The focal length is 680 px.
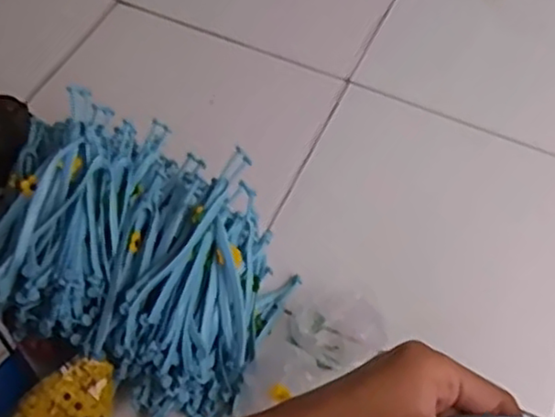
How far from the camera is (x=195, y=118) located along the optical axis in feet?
2.985

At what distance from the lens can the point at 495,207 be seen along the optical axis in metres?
0.938

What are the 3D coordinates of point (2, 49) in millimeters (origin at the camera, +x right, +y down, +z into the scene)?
(-465, -267, 1167)

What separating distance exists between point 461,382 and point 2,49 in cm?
109.7

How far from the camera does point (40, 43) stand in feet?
3.922

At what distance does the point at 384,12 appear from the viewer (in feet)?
3.657

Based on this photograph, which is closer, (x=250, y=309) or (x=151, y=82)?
(x=250, y=309)

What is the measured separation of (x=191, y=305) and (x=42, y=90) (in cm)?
44.7

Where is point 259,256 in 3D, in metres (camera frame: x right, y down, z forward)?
(-0.020, 0.054, 0.763)

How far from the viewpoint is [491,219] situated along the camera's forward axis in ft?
3.071

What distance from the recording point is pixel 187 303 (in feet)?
2.229

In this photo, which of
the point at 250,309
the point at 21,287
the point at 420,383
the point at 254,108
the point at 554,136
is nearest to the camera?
the point at 420,383

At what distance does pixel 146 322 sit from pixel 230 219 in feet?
0.477

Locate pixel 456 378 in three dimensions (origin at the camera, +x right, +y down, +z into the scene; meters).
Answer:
(0.073, 0.069, 0.272)

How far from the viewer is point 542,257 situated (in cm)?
88.6

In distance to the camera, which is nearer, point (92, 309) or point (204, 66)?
point (92, 309)

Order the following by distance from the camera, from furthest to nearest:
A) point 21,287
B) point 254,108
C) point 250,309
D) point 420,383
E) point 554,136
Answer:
point 554,136
point 254,108
point 250,309
point 21,287
point 420,383

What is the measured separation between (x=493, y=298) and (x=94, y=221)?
531 mm

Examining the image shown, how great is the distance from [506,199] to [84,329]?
1.922ft

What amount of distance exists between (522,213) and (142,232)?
520 millimetres

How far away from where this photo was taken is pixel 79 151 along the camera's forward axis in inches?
26.94

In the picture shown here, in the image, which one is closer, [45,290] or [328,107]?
[45,290]

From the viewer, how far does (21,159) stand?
2.399 feet
